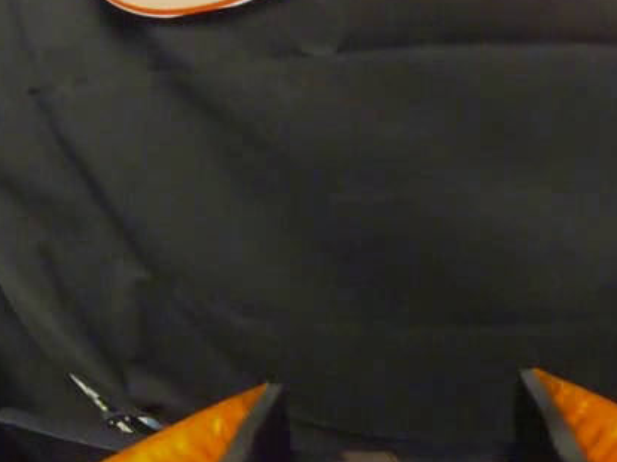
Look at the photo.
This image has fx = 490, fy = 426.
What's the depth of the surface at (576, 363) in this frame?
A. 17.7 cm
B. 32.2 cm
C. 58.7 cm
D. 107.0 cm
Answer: C. 58.7 cm
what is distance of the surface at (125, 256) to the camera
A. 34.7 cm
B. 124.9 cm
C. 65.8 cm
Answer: C. 65.8 cm
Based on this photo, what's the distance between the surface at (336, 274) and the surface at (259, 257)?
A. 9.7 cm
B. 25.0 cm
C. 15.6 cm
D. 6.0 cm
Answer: A. 9.7 cm
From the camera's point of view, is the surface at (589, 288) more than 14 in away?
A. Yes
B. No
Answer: A. Yes
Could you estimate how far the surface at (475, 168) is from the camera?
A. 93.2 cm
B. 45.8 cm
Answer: B. 45.8 cm
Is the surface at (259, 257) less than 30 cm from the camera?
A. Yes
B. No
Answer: B. No
